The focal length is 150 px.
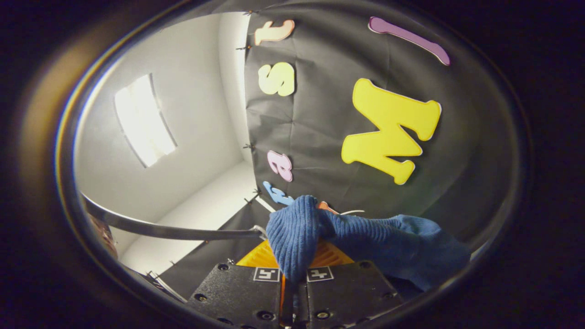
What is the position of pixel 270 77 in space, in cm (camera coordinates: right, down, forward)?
(-11.8, -53.4, 61.8)

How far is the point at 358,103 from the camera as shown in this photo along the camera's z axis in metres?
0.413

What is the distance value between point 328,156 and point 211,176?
221.8 cm

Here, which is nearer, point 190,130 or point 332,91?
point 332,91

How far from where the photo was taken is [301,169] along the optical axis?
783 millimetres

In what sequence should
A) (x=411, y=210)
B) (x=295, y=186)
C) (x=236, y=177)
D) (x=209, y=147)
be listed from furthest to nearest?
(x=236, y=177) > (x=209, y=147) > (x=295, y=186) > (x=411, y=210)

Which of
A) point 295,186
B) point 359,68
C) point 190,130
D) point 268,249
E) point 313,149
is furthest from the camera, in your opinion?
point 190,130

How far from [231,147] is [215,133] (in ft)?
1.348

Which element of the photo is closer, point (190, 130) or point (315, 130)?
point (315, 130)

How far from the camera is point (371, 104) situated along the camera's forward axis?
0.383 m

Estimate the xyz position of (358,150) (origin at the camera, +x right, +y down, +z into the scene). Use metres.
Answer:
(0.239, -0.074, 0.498)

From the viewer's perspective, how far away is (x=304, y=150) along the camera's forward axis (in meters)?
0.710

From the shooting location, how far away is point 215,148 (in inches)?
81.17

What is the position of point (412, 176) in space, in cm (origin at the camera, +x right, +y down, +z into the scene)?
(41.1, 3.1, 37.9)

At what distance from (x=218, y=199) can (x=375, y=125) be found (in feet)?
7.328

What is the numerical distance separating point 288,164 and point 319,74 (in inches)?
22.56

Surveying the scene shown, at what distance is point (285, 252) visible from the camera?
0.268 feet

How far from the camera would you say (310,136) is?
25.45 inches

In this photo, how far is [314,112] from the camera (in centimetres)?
56.5

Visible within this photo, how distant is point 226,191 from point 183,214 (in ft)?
2.892

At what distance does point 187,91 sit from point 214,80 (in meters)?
0.434

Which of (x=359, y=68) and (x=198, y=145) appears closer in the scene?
(x=359, y=68)

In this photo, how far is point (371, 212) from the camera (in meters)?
0.559
